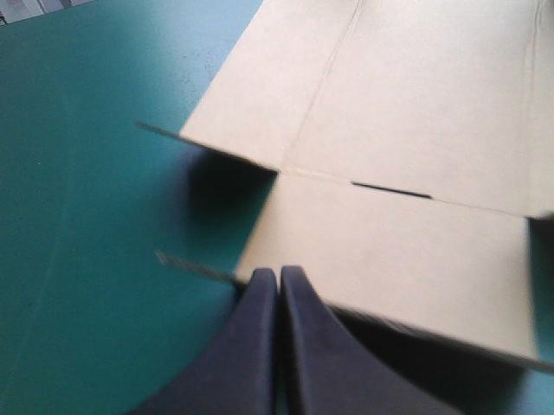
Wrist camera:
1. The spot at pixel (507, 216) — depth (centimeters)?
About 30.1cm from the camera.
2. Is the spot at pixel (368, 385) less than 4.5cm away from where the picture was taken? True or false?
False.
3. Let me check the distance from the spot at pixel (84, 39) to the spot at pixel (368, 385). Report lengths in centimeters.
Looks like 59.3cm.
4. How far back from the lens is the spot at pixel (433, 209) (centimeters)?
Its depth is about 31.1cm.
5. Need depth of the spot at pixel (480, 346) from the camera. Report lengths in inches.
It's 9.7in away.
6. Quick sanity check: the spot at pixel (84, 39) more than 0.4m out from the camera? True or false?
True.
